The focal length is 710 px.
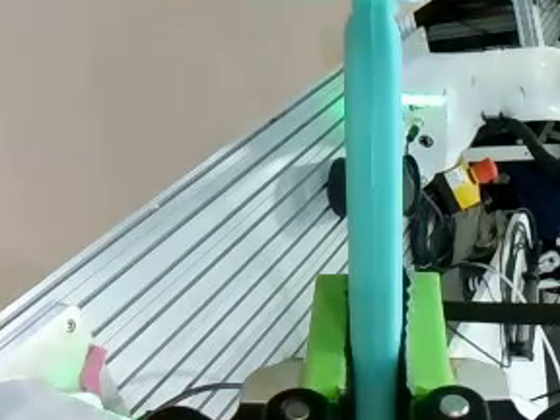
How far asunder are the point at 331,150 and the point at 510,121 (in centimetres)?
29.6

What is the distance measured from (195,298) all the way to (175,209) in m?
0.093

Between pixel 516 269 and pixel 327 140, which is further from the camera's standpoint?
pixel 516 269

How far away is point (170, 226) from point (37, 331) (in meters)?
0.184

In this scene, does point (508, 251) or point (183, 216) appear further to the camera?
point (508, 251)

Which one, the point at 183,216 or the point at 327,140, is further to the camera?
the point at 327,140

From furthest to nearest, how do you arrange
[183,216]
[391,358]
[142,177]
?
[183,216], [142,177], [391,358]

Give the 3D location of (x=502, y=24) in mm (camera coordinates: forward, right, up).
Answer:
(2533, 851, 699)

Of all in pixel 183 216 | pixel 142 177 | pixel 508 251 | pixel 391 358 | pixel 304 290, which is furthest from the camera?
pixel 508 251

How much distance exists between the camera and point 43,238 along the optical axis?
1.257ft

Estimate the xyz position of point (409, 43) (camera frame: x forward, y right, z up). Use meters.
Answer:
(1.097, 0.208, 0.265)

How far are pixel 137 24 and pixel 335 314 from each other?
0.349 meters

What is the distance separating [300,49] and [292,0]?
0.043 metres

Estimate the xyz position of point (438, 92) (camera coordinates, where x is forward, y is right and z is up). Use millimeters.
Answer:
(1019, 235, 173)

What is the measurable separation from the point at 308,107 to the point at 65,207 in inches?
21.02

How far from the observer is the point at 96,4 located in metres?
0.408

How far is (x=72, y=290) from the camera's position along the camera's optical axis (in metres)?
0.573

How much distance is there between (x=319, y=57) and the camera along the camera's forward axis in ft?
2.052

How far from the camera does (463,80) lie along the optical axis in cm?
100.3

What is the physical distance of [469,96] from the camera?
1003 millimetres

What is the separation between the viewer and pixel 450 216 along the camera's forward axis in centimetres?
121.6

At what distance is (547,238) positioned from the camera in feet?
8.900

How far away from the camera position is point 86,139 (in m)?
0.407
